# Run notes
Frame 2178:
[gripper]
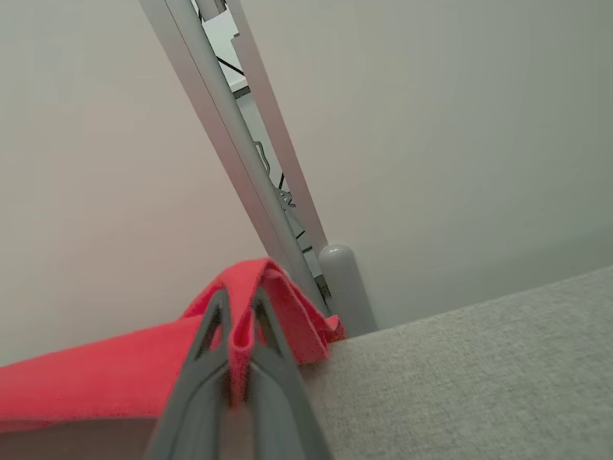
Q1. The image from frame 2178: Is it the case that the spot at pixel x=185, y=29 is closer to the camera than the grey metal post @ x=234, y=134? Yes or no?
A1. yes

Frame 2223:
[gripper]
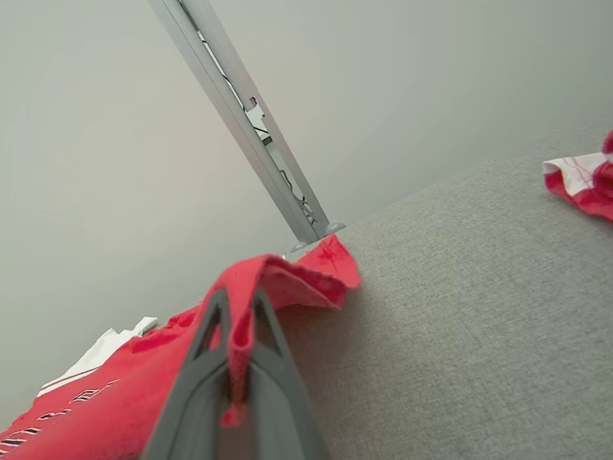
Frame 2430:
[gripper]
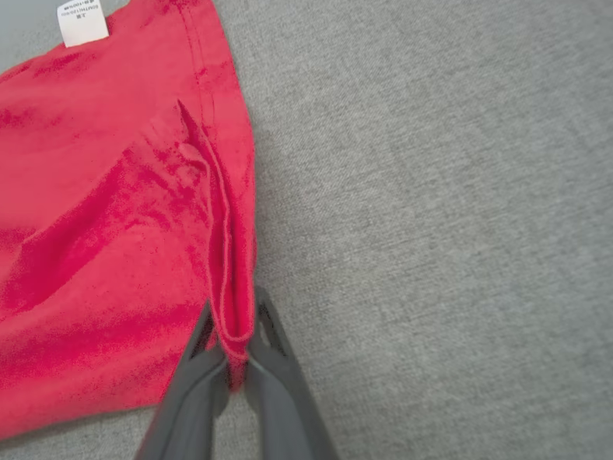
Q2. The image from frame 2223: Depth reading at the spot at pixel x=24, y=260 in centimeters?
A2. roughly 71 centimeters

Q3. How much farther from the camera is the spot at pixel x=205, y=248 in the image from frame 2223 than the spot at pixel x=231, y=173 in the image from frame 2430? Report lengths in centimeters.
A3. 60 centimeters

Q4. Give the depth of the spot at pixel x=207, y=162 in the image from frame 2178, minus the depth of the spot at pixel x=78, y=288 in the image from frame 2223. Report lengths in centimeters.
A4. -36 centimeters

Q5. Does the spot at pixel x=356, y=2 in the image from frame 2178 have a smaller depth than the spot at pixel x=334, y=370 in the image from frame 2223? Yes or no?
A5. no

